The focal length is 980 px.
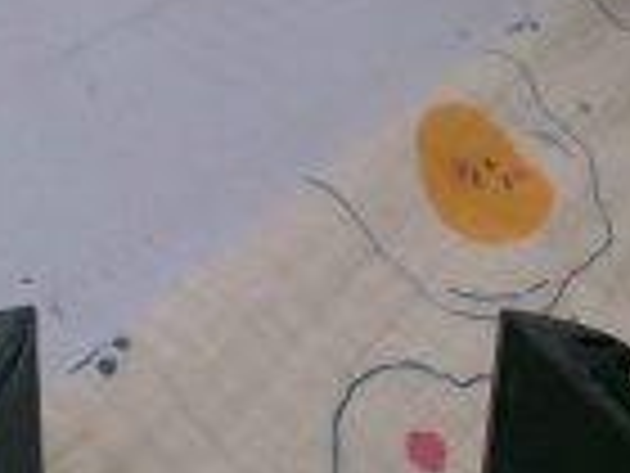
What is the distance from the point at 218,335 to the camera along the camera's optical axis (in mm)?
187

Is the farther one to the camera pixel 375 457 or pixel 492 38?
pixel 492 38

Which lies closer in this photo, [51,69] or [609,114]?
[51,69]

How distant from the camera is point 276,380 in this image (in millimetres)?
183

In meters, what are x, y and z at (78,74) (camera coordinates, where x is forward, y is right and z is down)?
(0.235, -0.057, -0.039)

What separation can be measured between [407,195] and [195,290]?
58 millimetres

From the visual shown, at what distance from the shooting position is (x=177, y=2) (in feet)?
0.881

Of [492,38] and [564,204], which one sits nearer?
[564,204]

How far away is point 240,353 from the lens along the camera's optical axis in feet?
0.609

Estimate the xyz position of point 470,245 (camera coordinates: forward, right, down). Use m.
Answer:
(0.222, 0.033, 0.002)

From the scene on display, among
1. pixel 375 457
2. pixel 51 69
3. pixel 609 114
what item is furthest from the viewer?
pixel 609 114

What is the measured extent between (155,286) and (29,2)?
0.332 ft

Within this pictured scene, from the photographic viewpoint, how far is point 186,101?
239 millimetres

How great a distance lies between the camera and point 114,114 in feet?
0.749

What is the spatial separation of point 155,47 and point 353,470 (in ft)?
0.418

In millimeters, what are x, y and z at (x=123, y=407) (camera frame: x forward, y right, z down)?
(169, -34, 30)

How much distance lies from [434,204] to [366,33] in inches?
2.84

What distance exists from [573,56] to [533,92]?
0.093ft

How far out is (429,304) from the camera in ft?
0.680

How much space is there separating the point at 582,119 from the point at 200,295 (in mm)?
127

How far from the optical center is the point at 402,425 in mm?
184

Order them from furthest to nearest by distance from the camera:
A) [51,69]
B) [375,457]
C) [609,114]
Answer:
[609,114], [51,69], [375,457]

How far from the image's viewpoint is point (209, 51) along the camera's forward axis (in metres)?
0.255
